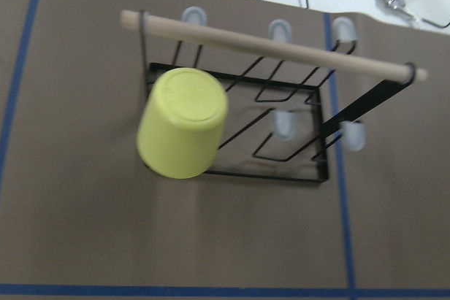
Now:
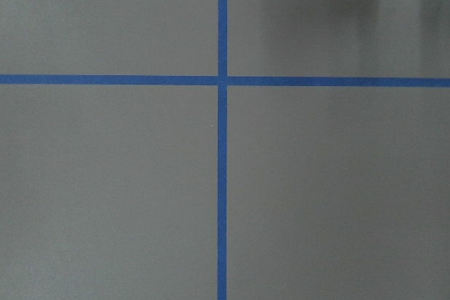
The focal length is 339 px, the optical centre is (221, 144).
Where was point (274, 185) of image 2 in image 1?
out of view
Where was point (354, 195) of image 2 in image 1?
out of view
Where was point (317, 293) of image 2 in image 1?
out of view
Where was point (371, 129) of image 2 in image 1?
out of view
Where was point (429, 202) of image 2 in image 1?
out of view
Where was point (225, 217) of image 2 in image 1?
out of view
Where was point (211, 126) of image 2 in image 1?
out of view
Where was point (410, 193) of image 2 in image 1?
out of view
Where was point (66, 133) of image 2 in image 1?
out of view
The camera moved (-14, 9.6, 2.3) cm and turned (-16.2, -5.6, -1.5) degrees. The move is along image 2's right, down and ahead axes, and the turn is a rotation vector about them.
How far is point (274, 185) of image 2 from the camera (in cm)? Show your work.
Same point in image 1: out of view, so can't triangulate
Depth ≈ 37.3 cm
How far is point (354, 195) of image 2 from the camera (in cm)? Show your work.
Same point in image 1: out of view, so can't triangulate
Depth ≈ 37.5 cm
